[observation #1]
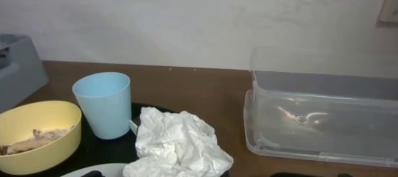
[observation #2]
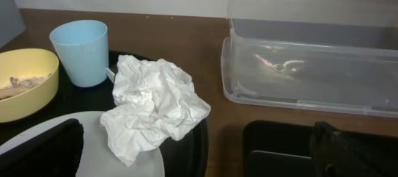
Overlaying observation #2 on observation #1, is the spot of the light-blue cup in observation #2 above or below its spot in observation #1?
Above.
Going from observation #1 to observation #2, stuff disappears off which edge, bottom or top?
Top.
